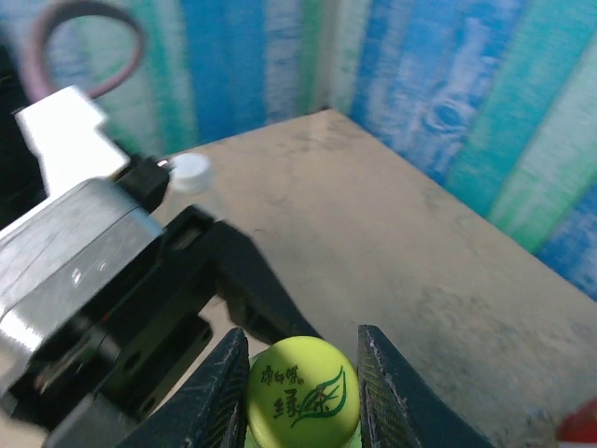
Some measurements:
Report the depth value at the yellow-green cap seen at <303, 383>.
(A) 0.084 m
(B) 0.055 m
(A) 0.084 m
For the next grasp on the white cap seen at <191, 175>, shift left or shift right?
(A) left
(B) right
(A) left
Please estimate how far the white cap seen at <191, 175> lies ahead of the gripper tips along its pointing axis.
(A) 0.111 m
(B) 0.243 m
(B) 0.243 m
